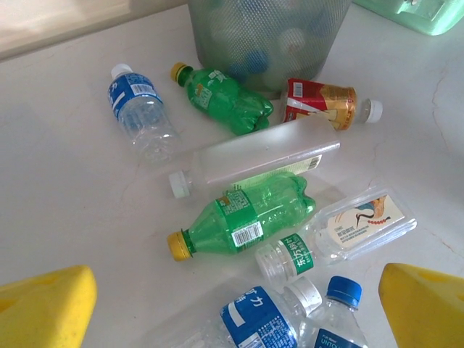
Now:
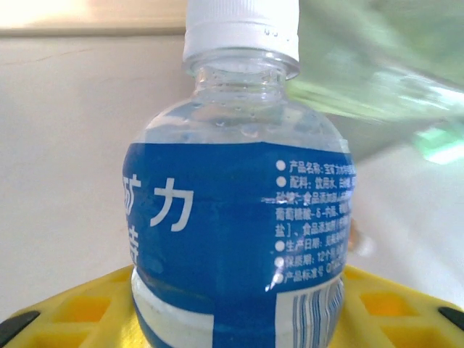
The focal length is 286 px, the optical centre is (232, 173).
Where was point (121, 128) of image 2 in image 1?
hidden
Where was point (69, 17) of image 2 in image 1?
[63, 20]
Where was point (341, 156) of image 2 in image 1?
moved
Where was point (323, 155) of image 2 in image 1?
moved
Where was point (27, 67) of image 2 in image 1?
[40, 65]
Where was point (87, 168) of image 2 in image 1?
[101, 120]
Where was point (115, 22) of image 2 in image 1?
[101, 15]
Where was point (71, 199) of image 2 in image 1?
[93, 144]
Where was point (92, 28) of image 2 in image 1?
[84, 26]
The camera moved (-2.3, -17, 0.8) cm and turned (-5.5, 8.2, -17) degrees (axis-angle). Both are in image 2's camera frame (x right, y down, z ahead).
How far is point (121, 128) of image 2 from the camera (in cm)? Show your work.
Match in image 1: hidden, so can't triangulate
Estimated depth ≈ 39.9 cm
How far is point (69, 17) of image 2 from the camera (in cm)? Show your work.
Match in image 1: (63, 20)
Lens distortion: small
Corrected for the turn = (63, 20) rotated by (5.5, -8.2, 17) degrees = (56, -92)
Shift in y = -92 - 17 = -109 px
Pixels from centre = -92 - 173 = -265 px
Depth = (focal length * move down - pixels from centre * move ahead) / shift = (286 * (-17) - (-265) * 0.8) / (-109) = (-4862 - (-212)) / (-109) = -4650 / (-109) = 42.7 cm
